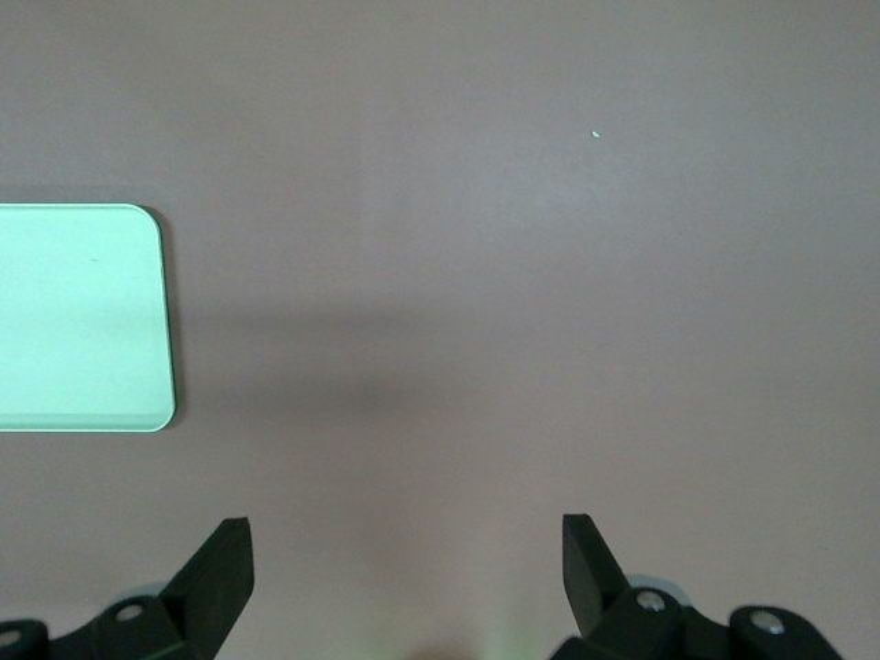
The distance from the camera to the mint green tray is 61.3 cm.
